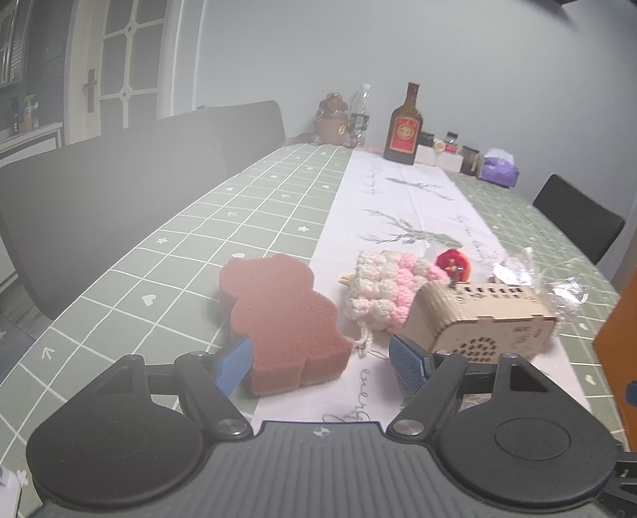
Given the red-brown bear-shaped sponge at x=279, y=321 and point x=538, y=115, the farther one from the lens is point x=538, y=115.
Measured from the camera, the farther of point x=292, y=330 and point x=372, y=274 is point x=372, y=274.
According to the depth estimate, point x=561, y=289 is 24 cm from the camera.
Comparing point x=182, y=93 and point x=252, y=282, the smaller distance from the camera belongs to point x=252, y=282.
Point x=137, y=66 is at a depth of 105 cm.
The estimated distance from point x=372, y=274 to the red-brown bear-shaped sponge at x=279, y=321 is 9 cm.
